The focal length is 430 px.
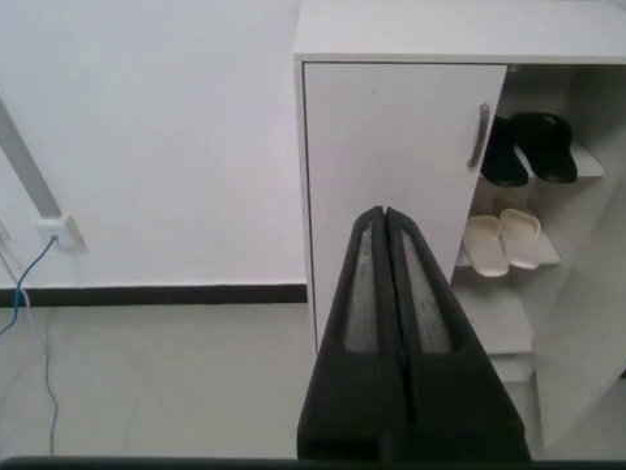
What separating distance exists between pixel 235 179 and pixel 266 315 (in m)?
0.404

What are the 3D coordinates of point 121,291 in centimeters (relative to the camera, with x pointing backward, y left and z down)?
(-117.3, 50.0, 15.0)

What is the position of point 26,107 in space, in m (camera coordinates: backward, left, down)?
(-0.847, 0.531, -0.237)

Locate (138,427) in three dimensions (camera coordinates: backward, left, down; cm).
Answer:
(-97.8, 38.4, 42.7)

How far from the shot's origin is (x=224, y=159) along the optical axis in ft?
2.991

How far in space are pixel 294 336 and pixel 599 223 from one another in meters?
0.740

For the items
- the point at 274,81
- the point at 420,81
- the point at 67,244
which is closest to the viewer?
the point at 420,81

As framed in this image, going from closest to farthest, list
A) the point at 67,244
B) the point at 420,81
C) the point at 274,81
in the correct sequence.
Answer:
the point at 420,81 → the point at 274,81 → the point at 67,244

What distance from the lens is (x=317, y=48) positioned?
19.13 inches

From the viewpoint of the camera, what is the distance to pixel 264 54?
76.9 centimetres

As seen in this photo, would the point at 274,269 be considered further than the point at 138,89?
Yes

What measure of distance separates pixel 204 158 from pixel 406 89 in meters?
0.523

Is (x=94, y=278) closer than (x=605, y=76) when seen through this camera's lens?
No

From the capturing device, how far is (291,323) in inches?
45.11

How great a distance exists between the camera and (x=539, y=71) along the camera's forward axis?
2.529 feet

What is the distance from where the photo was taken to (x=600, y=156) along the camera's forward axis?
0.686 metres

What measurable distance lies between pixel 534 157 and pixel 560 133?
8.1 centimetres

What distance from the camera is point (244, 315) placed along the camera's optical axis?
46.02 inches

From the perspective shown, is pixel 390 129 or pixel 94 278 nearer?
pixel 390 129

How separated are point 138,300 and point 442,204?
89.7cm

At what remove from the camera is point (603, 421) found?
93.5 cm

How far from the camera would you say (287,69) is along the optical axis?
0.773 meters

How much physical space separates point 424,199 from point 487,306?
1.643 feet
